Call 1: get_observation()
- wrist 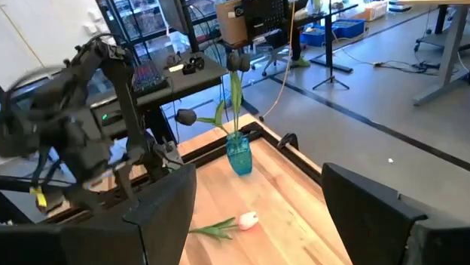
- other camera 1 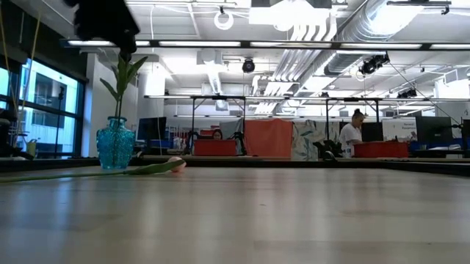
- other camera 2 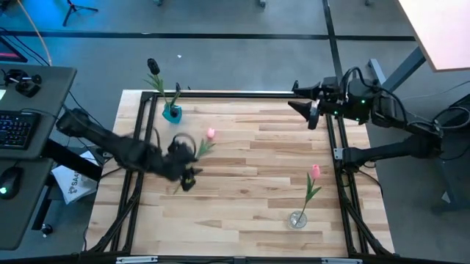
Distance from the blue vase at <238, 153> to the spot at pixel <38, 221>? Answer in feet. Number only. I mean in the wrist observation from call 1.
2.0

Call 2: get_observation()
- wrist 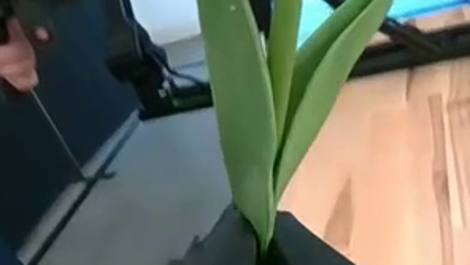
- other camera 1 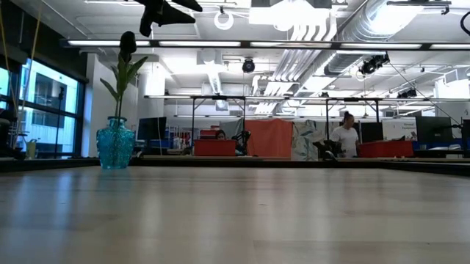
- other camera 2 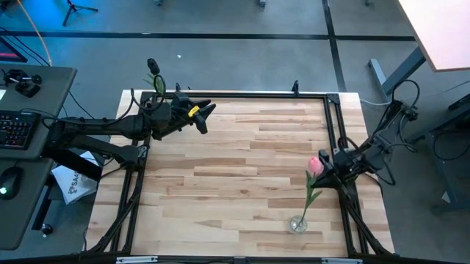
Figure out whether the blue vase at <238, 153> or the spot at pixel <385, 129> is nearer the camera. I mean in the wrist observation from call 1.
blue vase at <238, 153>

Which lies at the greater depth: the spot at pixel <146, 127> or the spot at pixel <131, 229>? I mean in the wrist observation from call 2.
spot at pixel <146, 127>

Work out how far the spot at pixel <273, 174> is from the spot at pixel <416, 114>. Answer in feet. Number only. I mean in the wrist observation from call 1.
6.8

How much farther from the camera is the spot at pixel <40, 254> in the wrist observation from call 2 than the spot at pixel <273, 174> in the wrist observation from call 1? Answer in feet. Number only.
5.5

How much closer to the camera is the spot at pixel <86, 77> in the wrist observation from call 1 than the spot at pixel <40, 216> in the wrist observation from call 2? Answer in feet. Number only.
6.6

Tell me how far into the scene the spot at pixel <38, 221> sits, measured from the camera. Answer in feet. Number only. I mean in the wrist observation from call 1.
2.3

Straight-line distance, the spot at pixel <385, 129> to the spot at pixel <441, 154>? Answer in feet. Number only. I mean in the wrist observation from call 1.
1.4

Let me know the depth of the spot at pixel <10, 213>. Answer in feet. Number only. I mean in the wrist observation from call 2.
7.7

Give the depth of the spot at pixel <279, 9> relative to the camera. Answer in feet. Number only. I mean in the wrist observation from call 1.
7.6

